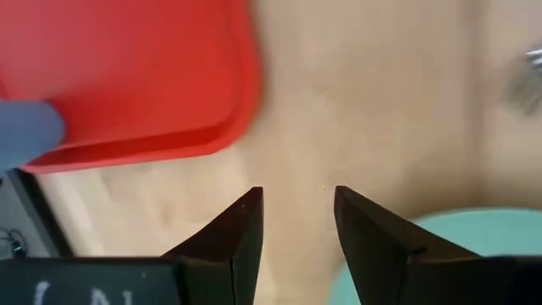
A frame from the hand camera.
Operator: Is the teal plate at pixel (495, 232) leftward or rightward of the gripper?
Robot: right
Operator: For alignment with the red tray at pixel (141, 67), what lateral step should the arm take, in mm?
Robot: left by 131 mm
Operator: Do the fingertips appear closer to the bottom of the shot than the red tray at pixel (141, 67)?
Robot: yes
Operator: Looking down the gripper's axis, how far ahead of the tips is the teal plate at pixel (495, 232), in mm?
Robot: 68 mm
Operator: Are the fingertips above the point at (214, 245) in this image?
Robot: yes
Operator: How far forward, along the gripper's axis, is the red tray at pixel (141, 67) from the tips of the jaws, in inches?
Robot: 6.5 in
